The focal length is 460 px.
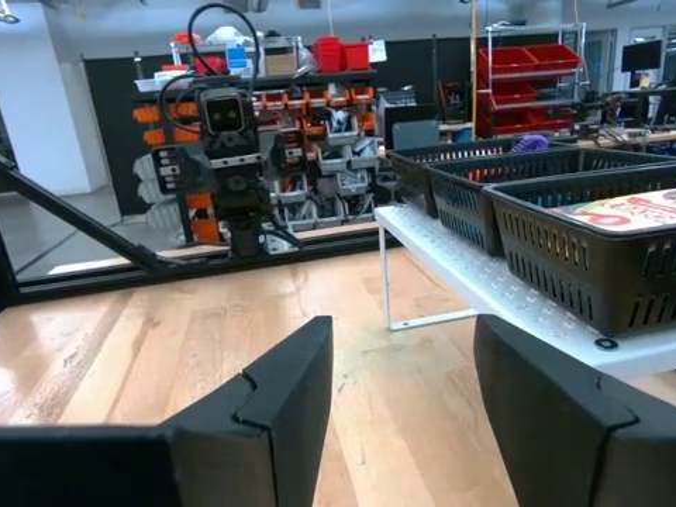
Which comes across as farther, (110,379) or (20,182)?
(20,182)

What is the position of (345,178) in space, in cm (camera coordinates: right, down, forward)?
(4.3, -38.8, 235.6)

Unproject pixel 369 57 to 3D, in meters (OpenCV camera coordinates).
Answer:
(0.163, -0.997, 2.307)

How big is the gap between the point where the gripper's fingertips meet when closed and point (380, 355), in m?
0.368

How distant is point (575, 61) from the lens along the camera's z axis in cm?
404.8

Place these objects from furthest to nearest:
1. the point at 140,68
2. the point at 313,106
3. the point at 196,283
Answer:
the point at 140,68, the point at 313,106, the point at 196,283

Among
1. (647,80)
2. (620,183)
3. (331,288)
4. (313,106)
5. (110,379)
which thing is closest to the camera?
(620,183)

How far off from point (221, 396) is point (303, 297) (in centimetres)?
55.9

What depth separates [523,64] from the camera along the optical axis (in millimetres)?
4032

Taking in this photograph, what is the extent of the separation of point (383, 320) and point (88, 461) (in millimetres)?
510

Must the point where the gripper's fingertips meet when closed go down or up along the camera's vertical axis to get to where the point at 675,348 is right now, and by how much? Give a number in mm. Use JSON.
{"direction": "down", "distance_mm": 21}

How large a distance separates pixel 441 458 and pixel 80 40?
16.963ft

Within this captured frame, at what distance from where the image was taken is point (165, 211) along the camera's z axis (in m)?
2.921

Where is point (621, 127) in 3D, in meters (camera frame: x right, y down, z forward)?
(1.759, -0.782, 2.727)

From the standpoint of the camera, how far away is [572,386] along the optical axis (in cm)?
6.7

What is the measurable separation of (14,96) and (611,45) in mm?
5952

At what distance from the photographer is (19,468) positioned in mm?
37

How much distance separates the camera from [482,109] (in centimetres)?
401.1

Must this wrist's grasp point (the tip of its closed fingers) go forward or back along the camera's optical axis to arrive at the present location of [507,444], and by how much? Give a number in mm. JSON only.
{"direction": "back", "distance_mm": 23}

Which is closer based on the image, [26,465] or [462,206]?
[26,465]

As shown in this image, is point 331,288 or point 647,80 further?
point 647,80

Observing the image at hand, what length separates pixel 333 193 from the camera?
7.890ft

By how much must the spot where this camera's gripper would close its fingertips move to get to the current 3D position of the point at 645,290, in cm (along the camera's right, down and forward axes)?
(11.4, -0.3, 7.6)

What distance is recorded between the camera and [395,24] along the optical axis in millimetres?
4521

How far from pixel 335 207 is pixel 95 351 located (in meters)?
1.958

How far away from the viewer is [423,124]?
7.410 ft

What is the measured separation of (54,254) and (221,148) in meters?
3.213
